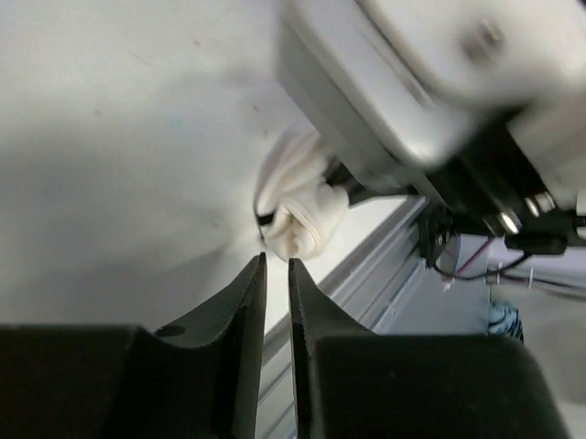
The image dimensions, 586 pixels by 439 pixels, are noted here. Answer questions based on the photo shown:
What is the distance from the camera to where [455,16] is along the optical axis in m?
0.055

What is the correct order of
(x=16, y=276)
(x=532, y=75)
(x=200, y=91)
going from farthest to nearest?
(x=200, y=91) → (x=16, y=276) → (x=532, y=75)

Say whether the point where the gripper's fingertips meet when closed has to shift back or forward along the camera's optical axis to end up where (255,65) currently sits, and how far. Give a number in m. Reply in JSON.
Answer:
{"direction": "forward", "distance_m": 0.035}

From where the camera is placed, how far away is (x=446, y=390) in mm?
30

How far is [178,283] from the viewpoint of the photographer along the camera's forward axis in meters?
0.160

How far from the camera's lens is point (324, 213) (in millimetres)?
194

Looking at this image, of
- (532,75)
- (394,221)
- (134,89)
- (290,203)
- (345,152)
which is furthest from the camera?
(394,221)

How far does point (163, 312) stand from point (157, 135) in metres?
0.075

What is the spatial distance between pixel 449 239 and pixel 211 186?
36.5 centimetres

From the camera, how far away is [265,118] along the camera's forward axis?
19.3 cm

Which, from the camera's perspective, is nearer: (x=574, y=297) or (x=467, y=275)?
(x=467, y=275)

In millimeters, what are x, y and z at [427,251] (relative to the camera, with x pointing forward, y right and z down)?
(396, 150, 32)

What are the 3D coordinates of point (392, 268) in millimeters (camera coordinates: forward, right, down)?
(344, 97, 45)

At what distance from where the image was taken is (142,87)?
0.454 feet

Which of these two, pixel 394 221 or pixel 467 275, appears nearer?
pixel 394 221

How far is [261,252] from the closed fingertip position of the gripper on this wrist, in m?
0.051

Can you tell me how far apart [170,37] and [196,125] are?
3.6 cm

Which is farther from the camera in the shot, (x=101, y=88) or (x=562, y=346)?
(x=562, y=346)

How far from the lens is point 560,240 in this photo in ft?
1.188

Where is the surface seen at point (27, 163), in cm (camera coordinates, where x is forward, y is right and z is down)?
(11.2, -8.3, -1.9)

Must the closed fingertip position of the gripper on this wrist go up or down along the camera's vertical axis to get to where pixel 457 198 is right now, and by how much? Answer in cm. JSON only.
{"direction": "up", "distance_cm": 2.5}

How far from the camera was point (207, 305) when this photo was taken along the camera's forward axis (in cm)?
9.3

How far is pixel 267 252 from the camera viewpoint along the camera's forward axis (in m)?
0.205

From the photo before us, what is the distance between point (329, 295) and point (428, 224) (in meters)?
0.181

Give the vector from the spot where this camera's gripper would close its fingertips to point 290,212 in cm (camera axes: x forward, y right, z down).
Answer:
(3.8, 0.5, -2.2)

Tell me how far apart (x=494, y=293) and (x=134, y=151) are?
2.906 ft

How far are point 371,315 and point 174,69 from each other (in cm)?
25.3
